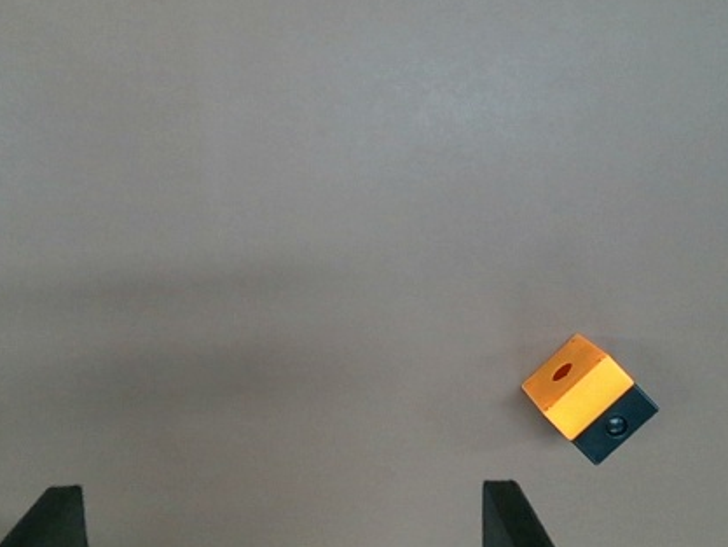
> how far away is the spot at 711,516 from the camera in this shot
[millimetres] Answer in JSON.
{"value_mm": 665}
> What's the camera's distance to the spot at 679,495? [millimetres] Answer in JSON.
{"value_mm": 661}
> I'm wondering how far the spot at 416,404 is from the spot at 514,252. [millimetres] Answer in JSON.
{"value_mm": 167}
